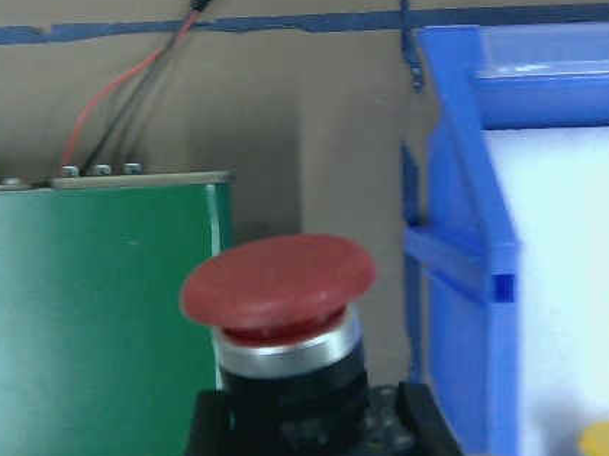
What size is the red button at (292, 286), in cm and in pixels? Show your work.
True size: about 4.2 cm
Endpoints: (183, 311), (374, 268)
Apparent size = sqrt((374 - 183)^2 + (311 - 268)^2) = 196 px
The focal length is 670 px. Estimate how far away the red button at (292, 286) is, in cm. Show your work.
Depth = focal length * true size / apparent size = 670 * 4.2 / 196 = 14.4 cm
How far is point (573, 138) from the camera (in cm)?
35.3
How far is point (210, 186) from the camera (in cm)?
30.6
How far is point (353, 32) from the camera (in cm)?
37.2
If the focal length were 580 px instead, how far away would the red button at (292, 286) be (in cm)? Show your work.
Depth = focal length * true size / apparent size = 580 * 4.2 / 196 = 12.4 cm
